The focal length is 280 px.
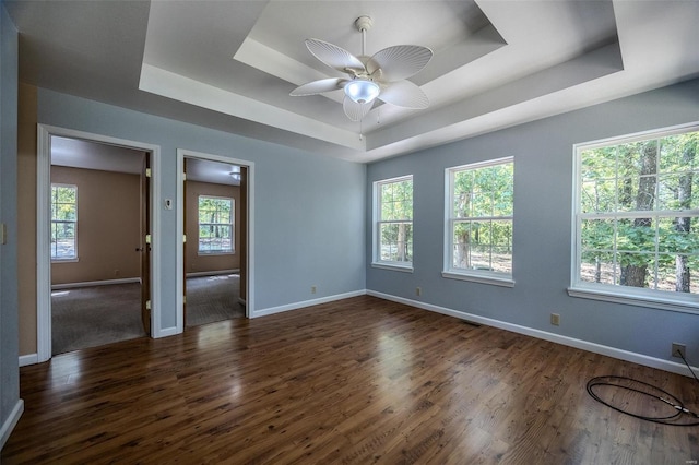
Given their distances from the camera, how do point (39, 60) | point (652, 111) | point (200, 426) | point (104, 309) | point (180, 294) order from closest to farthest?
1. point (200, 426)
2. point (39, 60)
3. point (652, 111)
4. point (180, 294)
5. point (104, 309)

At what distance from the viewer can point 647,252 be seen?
2.68 metres

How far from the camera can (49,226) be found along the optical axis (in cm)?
267

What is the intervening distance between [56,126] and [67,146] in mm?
2888

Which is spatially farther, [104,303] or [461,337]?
[104,303]

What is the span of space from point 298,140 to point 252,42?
1552mm

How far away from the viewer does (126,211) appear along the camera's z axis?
657 centimetres

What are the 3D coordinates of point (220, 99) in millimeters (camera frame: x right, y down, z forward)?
(-1404, -1440, 3047)

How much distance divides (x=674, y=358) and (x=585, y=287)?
2.67ft

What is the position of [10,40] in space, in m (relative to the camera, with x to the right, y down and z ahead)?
(-2.08, -1.18, 1.72)

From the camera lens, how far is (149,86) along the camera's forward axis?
261cm

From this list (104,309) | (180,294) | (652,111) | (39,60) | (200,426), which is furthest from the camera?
(104,309)

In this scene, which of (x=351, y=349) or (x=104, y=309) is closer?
(x=351, y=349)

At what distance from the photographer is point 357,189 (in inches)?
210

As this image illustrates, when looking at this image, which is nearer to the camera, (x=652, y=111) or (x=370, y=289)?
(x=652, y=111)

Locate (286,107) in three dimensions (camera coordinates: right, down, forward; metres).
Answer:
(-0.79, -1.57, 3.52)

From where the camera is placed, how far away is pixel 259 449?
1.60 m

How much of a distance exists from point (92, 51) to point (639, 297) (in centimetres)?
503

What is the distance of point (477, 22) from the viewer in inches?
88.5

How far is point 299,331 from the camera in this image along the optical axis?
3461 mm

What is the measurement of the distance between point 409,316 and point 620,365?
2.23m

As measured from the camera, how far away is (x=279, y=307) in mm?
4230

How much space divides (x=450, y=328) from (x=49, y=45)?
4.54 m
